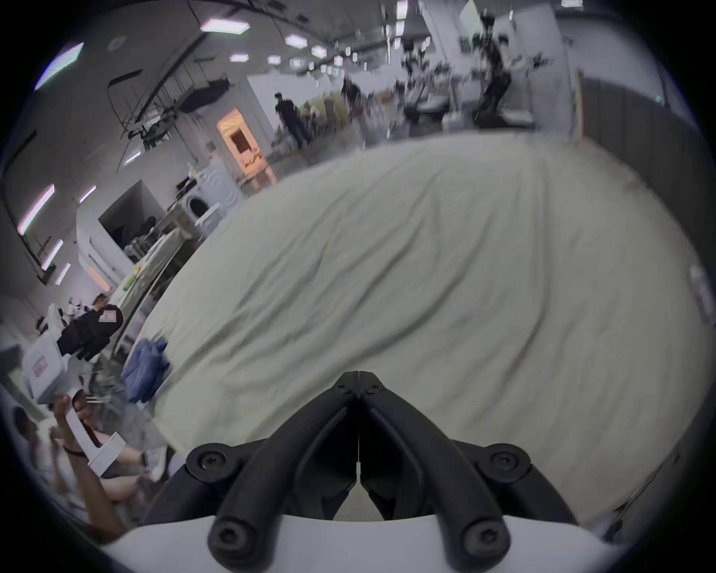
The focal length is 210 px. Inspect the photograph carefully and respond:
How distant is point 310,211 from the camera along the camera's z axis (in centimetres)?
55.9

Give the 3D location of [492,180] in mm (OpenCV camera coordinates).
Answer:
(310, -245, 386)

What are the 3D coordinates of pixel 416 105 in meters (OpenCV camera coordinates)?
(0.986, -3.045, 2.619)

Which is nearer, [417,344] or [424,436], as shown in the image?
[424,436]

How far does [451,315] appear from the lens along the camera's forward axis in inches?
9.27

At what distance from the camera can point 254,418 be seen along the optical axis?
22.5 centimetres

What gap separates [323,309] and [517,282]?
272mm

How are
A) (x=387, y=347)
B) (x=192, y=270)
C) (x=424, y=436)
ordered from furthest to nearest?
1. (x=192, y=270)
2. (x=387, y=347)
3. (x=424, y=436)

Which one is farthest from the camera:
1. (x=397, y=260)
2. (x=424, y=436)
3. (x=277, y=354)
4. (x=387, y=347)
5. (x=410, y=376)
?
(x=397, y=260)

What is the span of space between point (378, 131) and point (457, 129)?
1766 millimetres

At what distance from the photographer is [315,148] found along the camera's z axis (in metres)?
4.31

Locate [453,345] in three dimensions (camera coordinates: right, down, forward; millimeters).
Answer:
(104, 63, 211)

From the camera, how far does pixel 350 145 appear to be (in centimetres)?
327.7

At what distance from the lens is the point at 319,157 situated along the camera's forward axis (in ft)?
11.20

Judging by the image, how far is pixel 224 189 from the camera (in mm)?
2255

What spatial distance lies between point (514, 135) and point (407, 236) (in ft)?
2.63

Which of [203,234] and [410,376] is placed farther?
[203,234]

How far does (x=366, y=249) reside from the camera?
36.4 centimetres

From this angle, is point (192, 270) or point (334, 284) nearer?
point (334, 284)

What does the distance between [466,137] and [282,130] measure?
22.167 ft

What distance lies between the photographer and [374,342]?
0.810 ft

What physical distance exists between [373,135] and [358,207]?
3.89 m

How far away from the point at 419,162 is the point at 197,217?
2.90 metres
